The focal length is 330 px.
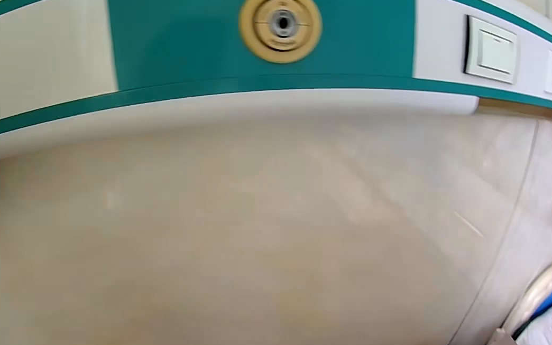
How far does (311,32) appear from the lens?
270 millimetres

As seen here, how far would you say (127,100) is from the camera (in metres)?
0.25

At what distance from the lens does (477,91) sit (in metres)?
0.35

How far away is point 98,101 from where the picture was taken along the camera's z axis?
9.68 inches

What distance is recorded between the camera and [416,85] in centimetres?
33.1

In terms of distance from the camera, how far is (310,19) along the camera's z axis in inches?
10.40

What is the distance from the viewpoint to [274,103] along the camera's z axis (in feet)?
1.08

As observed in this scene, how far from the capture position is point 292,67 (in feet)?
0.92
